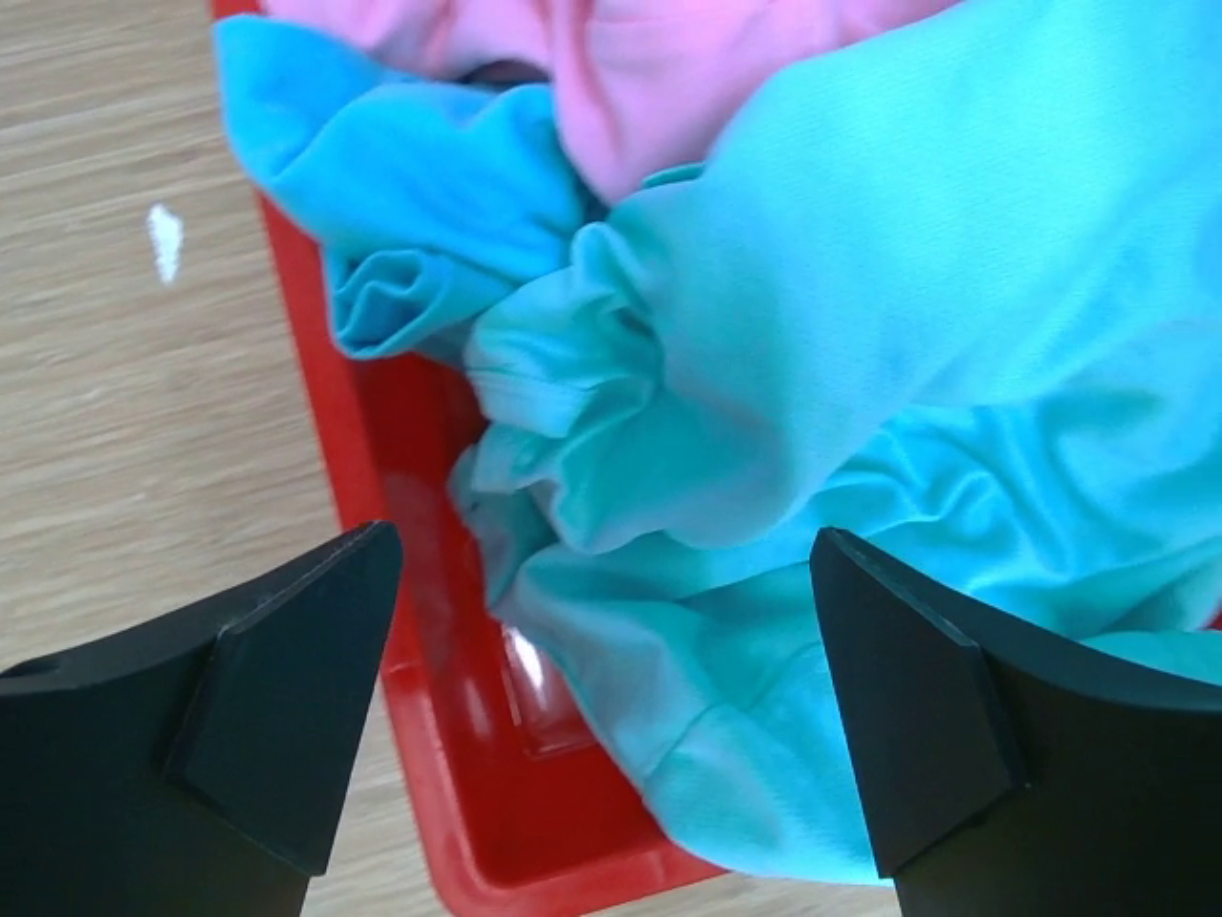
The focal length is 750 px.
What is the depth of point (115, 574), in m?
0.268
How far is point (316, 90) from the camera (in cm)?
18.6
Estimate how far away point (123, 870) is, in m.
0.072
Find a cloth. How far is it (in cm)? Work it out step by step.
Pixel: (346, 138)
Opposite edges: (291, 218), (536, 85)
Span in the image = sqrt((536 - 291)**2 + (218 - 85)**2) = 279 px
True span ~ 6.9 cm
Depth = focal length * true span / span in the image = 750 * 6.9 / 279 = 18.5 cm
